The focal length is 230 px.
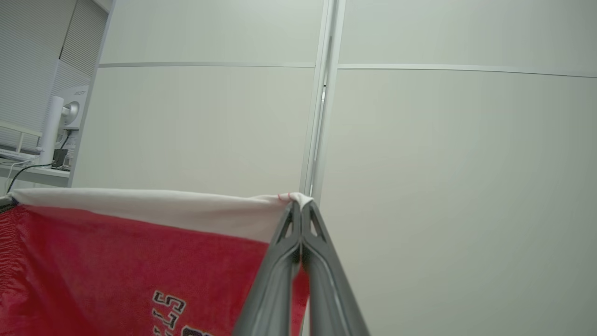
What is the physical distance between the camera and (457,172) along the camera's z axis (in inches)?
25.16

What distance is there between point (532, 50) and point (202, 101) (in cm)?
96.2

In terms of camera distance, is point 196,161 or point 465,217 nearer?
point 465,217

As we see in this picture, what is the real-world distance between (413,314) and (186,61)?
1031 millimetres

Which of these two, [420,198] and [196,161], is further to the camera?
[196,161]

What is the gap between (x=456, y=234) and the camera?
623mm

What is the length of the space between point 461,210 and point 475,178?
9.6 cm

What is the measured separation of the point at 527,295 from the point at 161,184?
43.42 inches

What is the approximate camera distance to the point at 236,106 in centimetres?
74.2

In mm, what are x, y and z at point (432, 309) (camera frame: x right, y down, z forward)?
(361, 381, 610)

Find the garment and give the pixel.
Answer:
(116, 261)

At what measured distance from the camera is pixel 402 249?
0.65 meters

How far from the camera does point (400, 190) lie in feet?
2.18

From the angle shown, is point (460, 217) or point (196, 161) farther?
point (196, 161)

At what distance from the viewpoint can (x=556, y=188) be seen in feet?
1.91

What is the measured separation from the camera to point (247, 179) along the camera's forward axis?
0.71 m

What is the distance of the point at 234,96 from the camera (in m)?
0.74

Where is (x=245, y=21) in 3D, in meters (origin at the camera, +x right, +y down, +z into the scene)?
(-0.169, -0.472, 0.743)
